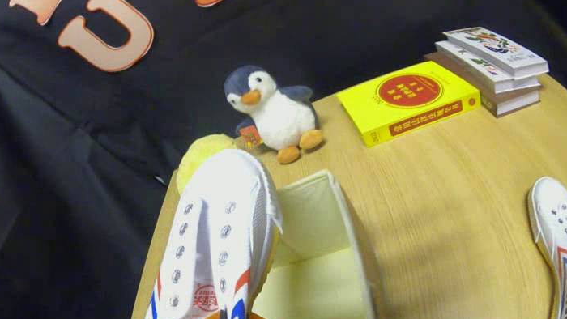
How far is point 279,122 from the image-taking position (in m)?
0.517

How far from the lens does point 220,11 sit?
0.600 m

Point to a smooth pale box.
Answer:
[349, 244]

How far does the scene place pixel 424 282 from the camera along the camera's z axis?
25.9cm

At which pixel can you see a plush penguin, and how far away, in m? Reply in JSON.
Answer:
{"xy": [273, 114], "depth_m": 0.514}

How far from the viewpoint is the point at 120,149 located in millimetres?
891

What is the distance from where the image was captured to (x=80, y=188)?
80.0 cm

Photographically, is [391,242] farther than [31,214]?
No

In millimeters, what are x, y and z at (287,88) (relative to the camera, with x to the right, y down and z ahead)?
(12, -162, 515)

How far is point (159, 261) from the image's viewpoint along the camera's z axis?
1.664 ft

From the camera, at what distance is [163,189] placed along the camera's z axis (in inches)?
40.33

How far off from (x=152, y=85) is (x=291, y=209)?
73.4cm

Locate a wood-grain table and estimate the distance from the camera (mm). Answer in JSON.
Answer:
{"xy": [459, 227], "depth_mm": 287}

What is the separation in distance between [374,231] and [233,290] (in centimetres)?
27.8

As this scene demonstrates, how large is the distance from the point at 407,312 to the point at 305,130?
0.402 metres

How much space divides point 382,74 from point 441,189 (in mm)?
506

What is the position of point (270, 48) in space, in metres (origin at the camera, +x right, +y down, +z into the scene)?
(-0.022, -0.358, 0.690)

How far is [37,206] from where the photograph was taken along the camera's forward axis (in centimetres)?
62.3

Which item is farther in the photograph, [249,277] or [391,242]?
[391,242]
